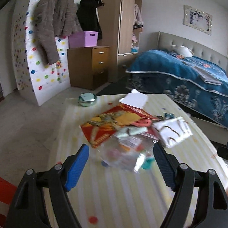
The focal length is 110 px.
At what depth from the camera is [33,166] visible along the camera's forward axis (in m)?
0.53

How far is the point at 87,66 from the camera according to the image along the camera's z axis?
1219 millimetres

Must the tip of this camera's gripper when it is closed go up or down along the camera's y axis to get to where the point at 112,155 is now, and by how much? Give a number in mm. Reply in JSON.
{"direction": "down", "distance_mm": 41}

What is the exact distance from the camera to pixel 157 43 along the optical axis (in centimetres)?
187.7

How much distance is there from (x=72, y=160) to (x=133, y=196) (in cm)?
13.2

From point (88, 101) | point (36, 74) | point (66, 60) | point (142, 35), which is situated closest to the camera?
point (88, 101)

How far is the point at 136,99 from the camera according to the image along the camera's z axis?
378mm

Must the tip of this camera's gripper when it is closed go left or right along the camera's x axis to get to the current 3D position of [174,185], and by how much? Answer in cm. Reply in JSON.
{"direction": "right", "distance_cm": 3.2}

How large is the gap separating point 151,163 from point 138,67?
1.452 ft

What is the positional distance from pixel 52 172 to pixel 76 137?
7.48 inches

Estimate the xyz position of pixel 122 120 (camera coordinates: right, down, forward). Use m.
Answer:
(0.017, 0.012, 0.217)

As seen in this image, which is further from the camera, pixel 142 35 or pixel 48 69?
pixel 142 35

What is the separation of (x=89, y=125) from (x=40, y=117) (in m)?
1.03

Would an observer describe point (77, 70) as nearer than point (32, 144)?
No

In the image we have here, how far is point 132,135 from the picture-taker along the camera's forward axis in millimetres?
221

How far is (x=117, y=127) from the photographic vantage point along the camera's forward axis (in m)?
0.20

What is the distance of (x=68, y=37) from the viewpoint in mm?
1095

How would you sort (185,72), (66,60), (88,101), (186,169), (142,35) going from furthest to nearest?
(142,35)
(66,60)
(185,72)
(88,101)
(186,169)

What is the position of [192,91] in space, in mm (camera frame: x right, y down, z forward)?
(418, -126, 459)

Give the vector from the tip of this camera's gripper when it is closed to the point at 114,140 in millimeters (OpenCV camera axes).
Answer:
(-7, 12, 77)

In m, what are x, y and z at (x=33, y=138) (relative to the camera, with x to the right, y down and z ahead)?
(-0.707, 0.202, 0.727)

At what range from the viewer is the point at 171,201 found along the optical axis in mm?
122

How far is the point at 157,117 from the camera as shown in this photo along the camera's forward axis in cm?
30.4

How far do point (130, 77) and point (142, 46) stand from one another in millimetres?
2028

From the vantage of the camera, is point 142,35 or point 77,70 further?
point 142,35

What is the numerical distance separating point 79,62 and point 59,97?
1.708ft

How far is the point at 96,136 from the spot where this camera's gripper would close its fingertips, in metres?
0.08
